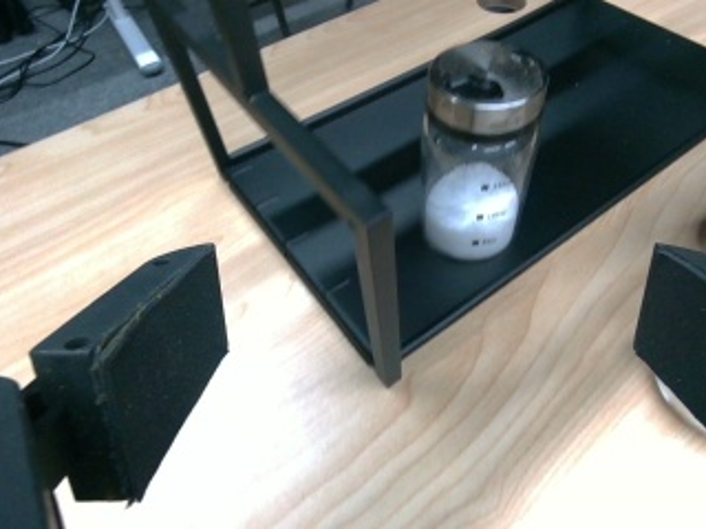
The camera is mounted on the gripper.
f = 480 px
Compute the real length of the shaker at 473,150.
Roughly 0.107 m
